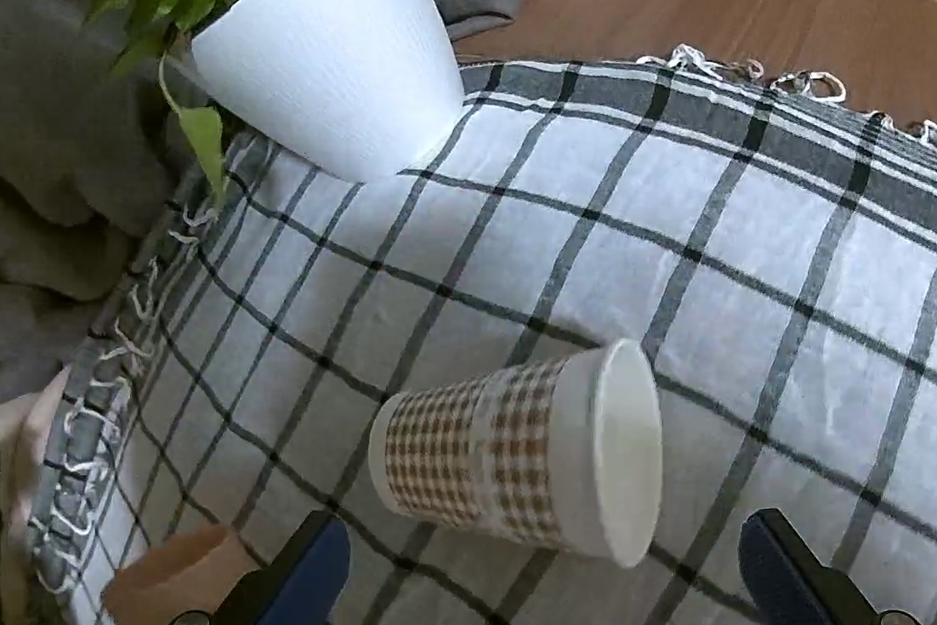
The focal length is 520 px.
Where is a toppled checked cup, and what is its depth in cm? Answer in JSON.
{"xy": [519, 459], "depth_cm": 15.0}
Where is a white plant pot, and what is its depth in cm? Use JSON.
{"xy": [328, 68], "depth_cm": 20.7}
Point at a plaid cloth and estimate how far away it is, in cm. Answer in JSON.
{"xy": [834, 315], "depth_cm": 19.2}
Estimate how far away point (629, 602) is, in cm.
18.6
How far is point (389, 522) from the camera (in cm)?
22.7
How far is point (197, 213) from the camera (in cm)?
34.3
